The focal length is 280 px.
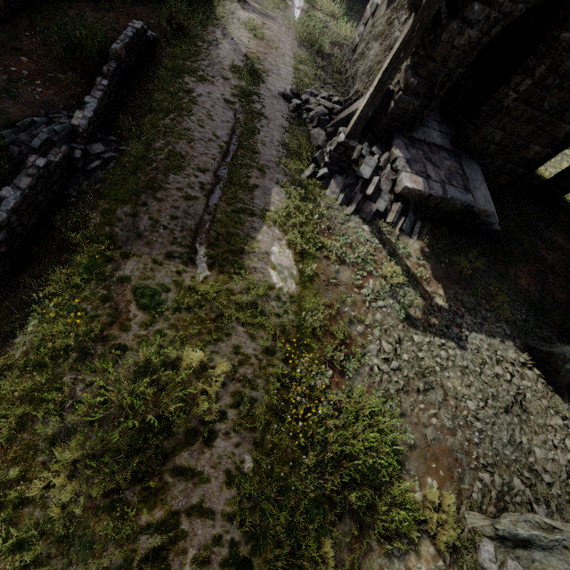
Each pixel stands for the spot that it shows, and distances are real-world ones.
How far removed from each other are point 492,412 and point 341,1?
2230 centimetres

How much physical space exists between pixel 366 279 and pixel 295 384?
10.8ft

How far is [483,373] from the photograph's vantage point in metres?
6.86

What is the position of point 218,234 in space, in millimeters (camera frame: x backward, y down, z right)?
(-6121, -1081, -1425)

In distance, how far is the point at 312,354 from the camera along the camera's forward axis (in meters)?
5.51

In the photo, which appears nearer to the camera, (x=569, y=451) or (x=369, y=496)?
(x=369, y=496)

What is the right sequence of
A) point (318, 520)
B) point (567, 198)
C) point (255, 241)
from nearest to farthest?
point (318, 520)
point (255, 241)
point (567, 198)

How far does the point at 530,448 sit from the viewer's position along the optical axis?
6.27m

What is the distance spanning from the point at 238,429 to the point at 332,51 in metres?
15.8

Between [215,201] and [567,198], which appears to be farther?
[567,198]

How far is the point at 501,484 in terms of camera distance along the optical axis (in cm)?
554

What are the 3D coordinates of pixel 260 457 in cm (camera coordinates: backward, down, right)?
(-434, 262, -37)

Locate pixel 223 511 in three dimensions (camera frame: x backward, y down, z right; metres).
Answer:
(-3.84, 3.05, -0.82)

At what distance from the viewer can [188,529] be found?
3682 millimetres

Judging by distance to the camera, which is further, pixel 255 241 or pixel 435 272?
pixel 435 272

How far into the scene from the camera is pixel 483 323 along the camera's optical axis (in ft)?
25.1

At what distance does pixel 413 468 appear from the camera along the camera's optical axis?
5152mm

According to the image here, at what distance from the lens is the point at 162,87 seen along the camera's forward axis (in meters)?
7.86

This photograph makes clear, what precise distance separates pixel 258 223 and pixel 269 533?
5.54m

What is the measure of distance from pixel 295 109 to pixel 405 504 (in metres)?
10.5

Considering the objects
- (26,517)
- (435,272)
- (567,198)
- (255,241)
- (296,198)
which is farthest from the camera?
(567,198)

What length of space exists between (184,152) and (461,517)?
934 centimetres

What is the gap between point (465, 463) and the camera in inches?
218
